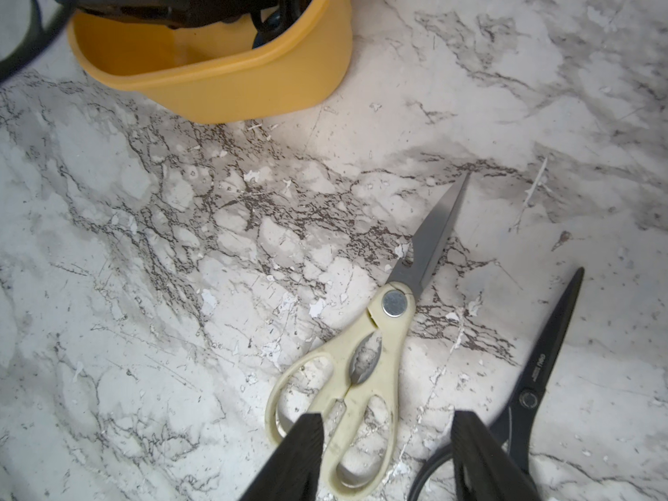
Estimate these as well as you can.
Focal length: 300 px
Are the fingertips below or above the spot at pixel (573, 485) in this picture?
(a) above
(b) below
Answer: a
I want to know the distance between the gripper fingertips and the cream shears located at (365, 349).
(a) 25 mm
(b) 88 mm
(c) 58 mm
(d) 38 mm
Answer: b
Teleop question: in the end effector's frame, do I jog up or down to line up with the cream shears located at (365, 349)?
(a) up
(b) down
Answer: b
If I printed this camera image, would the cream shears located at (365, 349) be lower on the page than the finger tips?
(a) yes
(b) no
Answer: b
